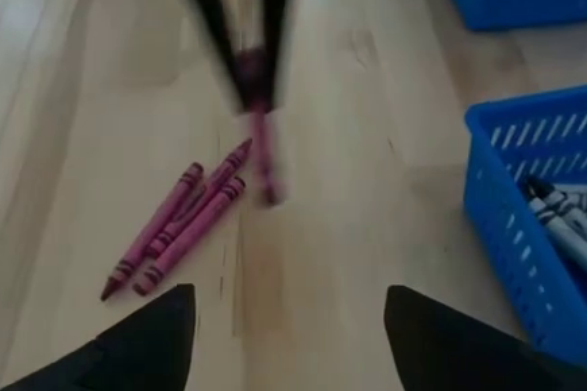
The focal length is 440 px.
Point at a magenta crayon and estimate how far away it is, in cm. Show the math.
Position in the image: (127, 263)
Edges: (103, 299), (199, 165)
Apparent size = sqrt((199 - 103)**2 + (299 - 165)**2) = 165 px
True size ~ 8.9 cm
Depth = focal length * true size / apparent size = 440 * 8.9 / 165 = 23.7 cm
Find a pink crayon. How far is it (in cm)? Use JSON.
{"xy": [232, 162], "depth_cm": 25.0}
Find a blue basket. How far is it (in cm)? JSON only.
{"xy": [497, 6], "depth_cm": 27.6}
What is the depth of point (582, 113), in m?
0.194
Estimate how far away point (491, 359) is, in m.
0.069
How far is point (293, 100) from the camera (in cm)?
27.8
